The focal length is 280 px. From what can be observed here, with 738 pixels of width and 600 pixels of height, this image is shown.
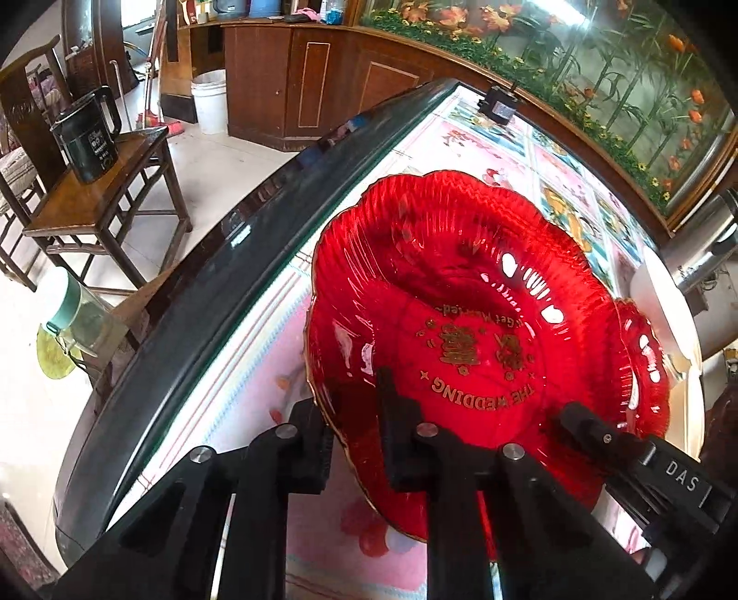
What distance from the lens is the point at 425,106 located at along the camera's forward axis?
0.314 metres

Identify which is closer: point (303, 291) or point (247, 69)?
point (303, 291)

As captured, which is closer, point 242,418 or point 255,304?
point 242,418

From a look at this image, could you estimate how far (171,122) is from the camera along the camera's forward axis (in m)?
1.395

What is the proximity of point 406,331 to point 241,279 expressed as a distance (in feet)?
0.305

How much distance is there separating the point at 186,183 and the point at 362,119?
1277 millimetres

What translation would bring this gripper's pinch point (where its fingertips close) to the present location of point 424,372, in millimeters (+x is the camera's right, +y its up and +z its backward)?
(36, -1, -10)

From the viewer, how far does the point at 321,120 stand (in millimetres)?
1247

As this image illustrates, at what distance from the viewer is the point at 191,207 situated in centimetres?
107.8

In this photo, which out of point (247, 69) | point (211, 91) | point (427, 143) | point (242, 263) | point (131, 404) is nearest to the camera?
point (131, 404)

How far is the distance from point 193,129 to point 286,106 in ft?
2.555

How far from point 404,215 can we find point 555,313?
4.96 inches

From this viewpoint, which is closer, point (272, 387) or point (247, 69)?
point (272, 387)

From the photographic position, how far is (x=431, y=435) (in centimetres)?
7.5

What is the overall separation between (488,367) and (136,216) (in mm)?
1416

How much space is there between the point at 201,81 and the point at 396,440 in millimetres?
1949

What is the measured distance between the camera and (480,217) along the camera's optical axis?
170 mm

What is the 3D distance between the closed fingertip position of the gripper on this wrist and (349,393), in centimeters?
1.5

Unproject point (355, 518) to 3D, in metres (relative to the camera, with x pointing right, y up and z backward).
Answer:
(0.001, -0.097, -0.101)

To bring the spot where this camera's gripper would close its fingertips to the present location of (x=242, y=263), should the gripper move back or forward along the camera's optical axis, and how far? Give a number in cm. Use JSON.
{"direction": "forward", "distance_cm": 2.0}

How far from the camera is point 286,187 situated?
18.6 cm

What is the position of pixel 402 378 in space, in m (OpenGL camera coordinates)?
(0.024, -0.038, -0.137)

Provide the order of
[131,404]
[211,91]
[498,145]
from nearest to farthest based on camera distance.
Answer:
[131,404]
[498,145]
[211,91]

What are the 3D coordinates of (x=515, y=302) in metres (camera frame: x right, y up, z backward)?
(0.110, 0.000, -0.172)

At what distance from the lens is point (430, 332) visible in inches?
5.99

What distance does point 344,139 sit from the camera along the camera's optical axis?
0.229 metres

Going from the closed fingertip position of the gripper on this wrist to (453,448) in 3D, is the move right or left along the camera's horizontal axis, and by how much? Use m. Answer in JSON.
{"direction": "right", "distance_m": 0.028}
